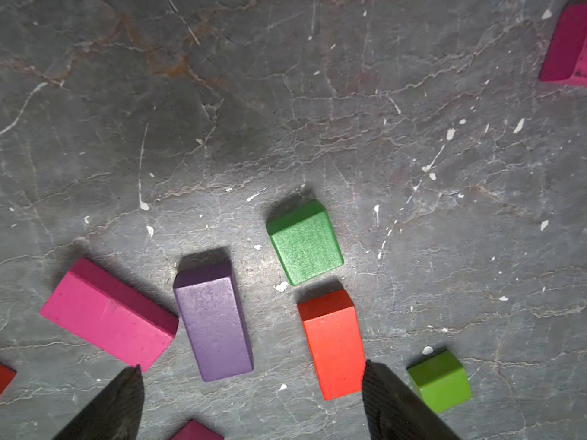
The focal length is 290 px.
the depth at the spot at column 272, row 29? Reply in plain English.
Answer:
In camera coordinates, the spot at column 272, row 29 has a depth of 11.9 cm.
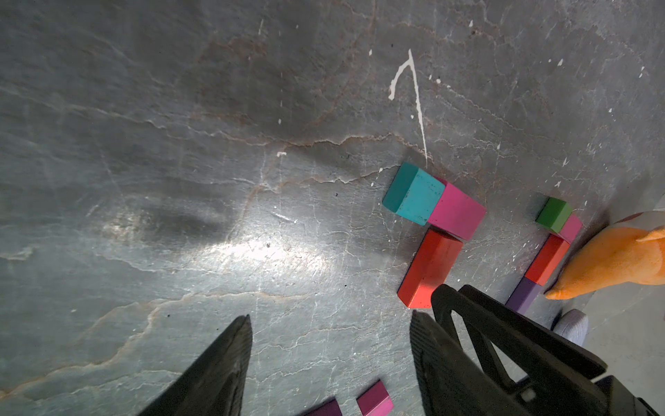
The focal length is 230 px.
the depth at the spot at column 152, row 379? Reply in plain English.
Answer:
In camera coordinates, the spot at column 152, row 379 has a depth of 12.5 cm.
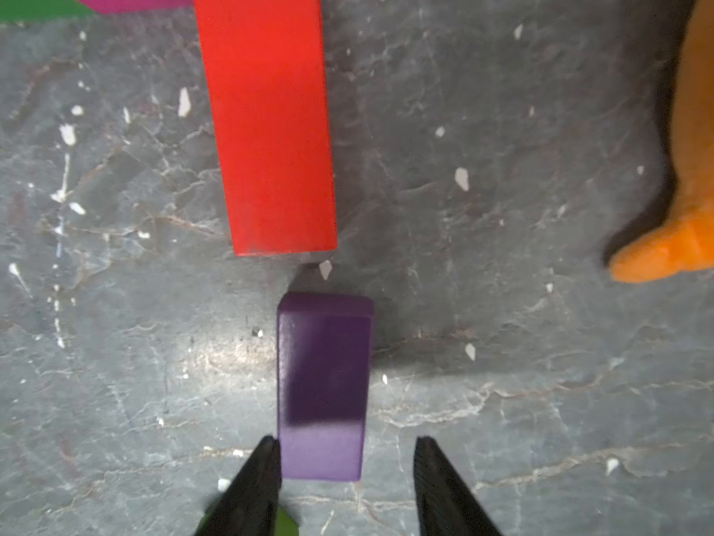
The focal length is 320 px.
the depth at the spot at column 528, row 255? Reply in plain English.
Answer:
In camera coordinates, the spot at column 528, row 255 has a depth of 10.7 cm.
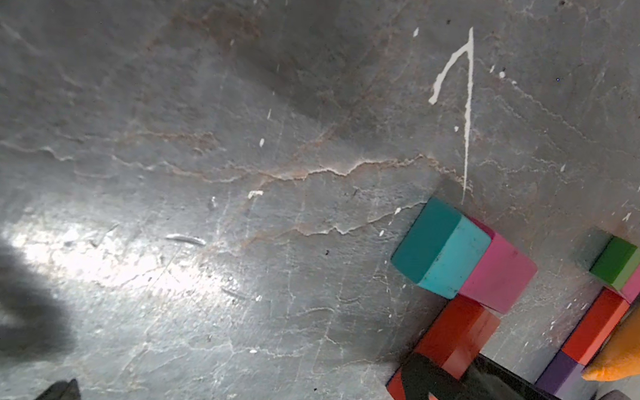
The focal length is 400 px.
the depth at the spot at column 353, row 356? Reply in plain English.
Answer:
In camera coordinates, the spot at column 353, row 356 has a depth of 17.8 cm.
